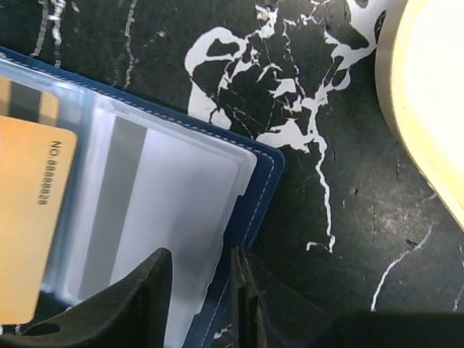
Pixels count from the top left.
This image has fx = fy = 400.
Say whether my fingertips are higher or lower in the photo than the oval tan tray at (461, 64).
lower

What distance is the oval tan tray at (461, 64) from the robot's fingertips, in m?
0.105

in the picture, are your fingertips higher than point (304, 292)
yes

